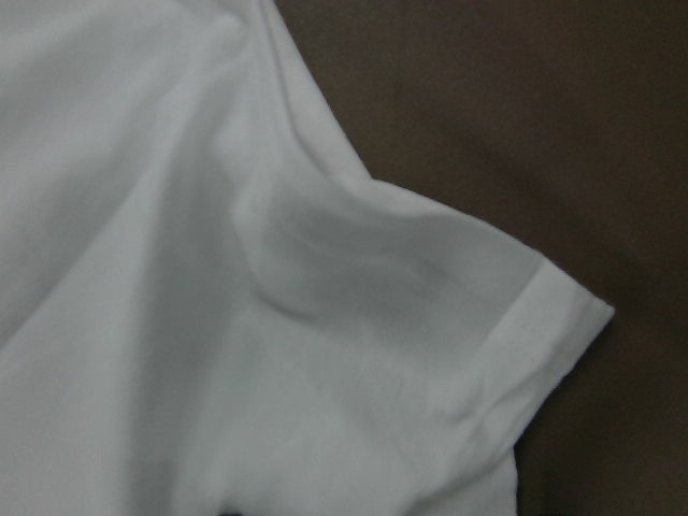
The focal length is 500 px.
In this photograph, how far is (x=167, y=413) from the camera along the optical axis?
14.5 centimetres

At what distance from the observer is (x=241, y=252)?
144 mm

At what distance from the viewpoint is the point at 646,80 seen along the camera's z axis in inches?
5.47

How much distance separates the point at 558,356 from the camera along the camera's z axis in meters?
0.134

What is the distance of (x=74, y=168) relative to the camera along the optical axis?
0.476ft

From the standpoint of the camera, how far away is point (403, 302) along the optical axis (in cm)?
14.1

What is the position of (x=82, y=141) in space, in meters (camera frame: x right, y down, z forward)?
(-0.078, -0.034, 0.147)

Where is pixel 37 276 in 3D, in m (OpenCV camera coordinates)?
(-0.093, 0.006, 0.149)

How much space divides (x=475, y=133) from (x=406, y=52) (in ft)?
0.103

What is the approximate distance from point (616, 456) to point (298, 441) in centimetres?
9.0

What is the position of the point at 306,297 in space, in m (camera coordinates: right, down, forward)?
(-0.011, 0.012, 0.143)

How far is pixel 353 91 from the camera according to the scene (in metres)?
0.147

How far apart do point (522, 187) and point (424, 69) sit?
45mm

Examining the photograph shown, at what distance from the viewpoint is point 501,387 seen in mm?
134

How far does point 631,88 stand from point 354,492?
0.136 metres

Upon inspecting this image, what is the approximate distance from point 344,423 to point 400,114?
90 millimetres

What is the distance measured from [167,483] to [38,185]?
0.095 metres

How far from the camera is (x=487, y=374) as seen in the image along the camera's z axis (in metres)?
0.135
